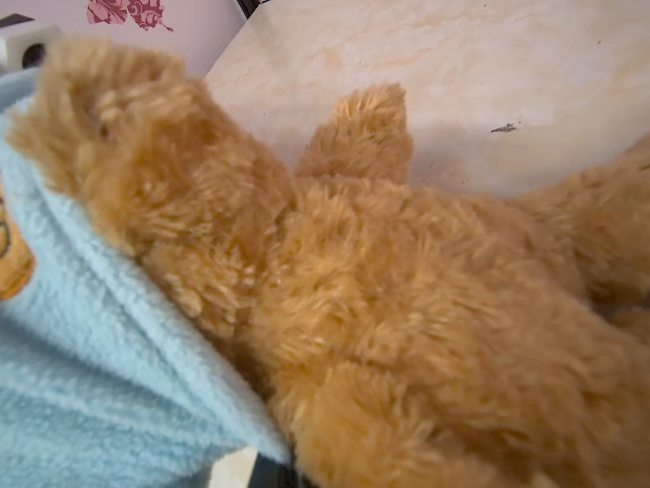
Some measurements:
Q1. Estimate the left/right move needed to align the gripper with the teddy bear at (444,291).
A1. 37 mm to the right, approximately.

